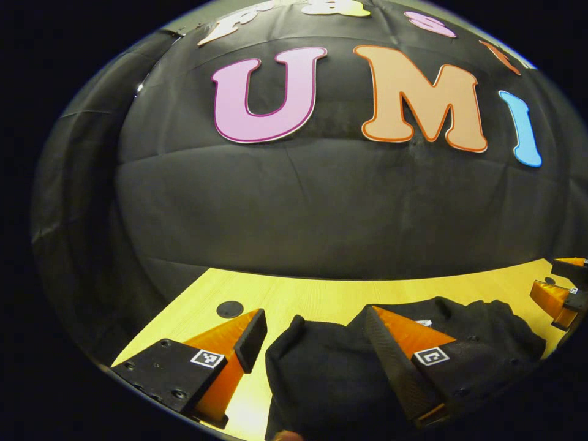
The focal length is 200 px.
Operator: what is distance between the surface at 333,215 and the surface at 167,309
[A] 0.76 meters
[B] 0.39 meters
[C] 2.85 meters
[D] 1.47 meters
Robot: B
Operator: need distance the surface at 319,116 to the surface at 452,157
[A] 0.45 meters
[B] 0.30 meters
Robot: B
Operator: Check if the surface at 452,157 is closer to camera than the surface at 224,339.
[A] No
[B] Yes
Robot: A
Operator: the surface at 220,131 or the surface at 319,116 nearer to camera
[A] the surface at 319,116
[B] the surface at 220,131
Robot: A
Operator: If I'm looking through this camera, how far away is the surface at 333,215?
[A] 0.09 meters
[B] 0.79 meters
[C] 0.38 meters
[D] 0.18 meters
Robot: C
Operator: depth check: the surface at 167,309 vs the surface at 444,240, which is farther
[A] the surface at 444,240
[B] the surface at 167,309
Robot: A
